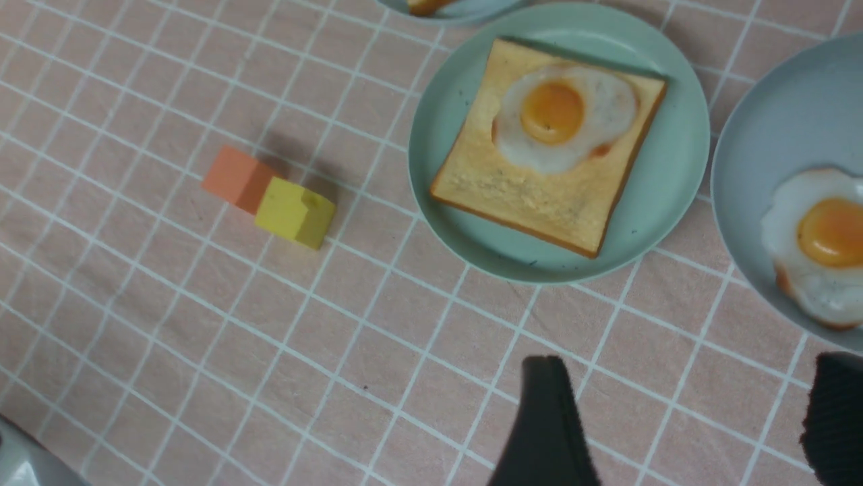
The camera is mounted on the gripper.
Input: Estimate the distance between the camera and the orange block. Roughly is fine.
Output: 17 inches
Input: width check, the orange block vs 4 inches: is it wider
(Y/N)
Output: N
